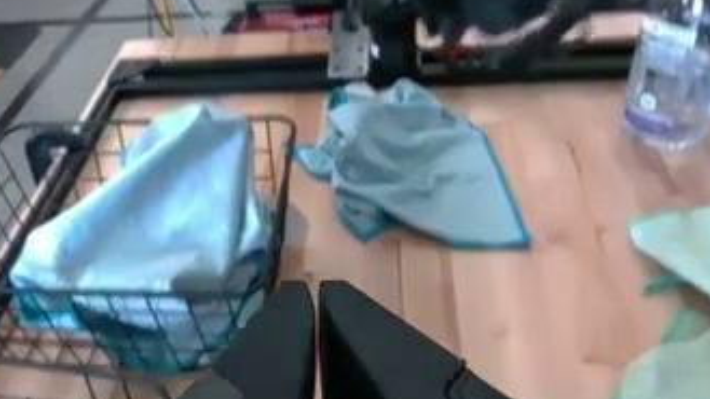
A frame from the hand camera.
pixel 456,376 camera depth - 0.075 m
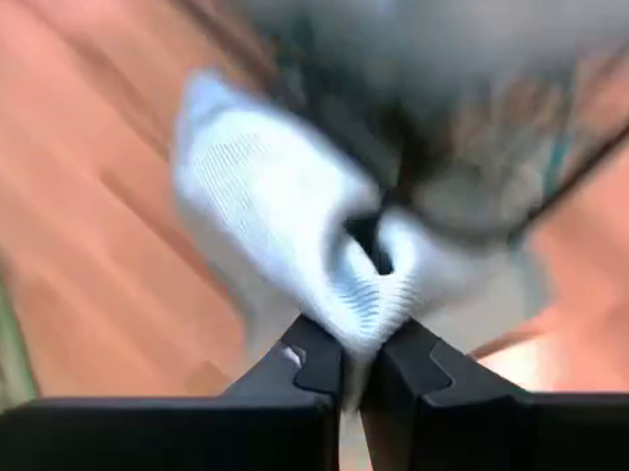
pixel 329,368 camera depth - 0.065 m
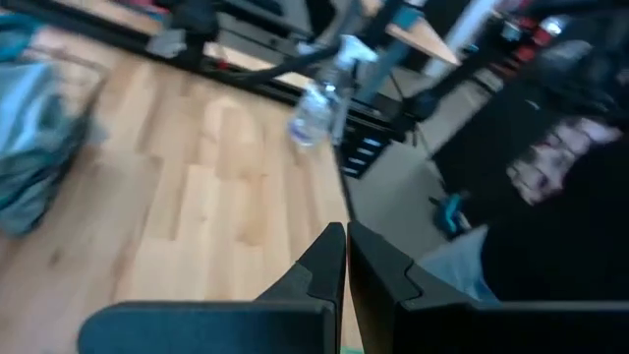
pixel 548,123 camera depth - 1.951 m
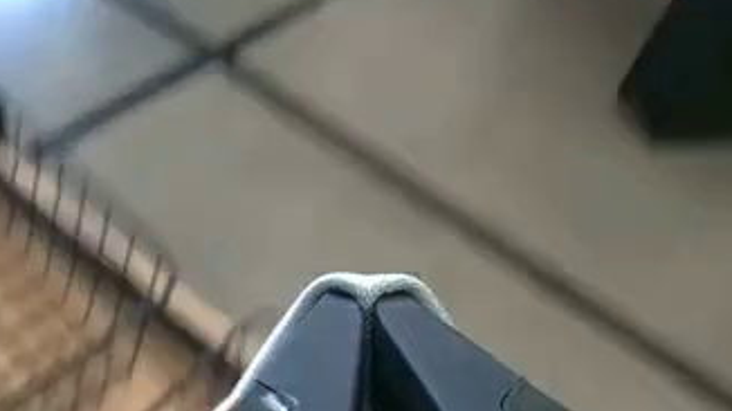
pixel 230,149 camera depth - 1.934 m
